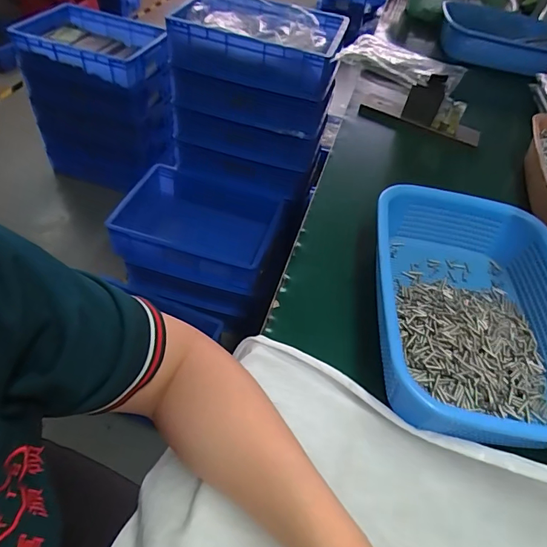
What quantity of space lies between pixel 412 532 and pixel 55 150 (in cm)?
166.8

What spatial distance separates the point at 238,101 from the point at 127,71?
46.7 cm

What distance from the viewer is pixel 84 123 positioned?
1488 millimetres

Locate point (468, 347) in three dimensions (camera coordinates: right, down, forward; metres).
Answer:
(0.190, 0.072, 0.410)

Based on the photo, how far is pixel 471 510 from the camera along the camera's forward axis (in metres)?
0.335

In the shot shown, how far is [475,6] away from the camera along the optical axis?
1026mm

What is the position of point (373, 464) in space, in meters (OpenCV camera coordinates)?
(0.082, 0.157, 0.349)

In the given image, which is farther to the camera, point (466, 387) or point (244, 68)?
point (244, 68)

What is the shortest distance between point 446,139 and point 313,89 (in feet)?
1.432

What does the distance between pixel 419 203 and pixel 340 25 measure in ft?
2.738

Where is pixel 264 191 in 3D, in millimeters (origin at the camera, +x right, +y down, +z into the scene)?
(-25, -244, 1278)

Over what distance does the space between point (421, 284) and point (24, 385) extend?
15.75 inches

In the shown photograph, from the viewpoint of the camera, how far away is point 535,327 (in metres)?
0.460

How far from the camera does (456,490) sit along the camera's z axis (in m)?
0.341

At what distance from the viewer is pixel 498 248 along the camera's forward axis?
1.711 feet

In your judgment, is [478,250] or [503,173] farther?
[503,173]

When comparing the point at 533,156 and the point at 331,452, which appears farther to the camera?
the point at 533,156

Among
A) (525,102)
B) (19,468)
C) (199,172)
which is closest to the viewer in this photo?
(19,468)

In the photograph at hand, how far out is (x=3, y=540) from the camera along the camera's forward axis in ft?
0.748

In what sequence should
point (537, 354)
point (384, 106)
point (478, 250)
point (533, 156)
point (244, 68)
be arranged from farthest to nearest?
point (244, 68) → point (384, 106) → point (533, 156) → point (478, 250) → point (537, 354)

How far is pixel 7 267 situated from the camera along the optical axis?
0.661 ft

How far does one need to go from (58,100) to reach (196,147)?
56.9cm

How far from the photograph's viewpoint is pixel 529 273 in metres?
0.495
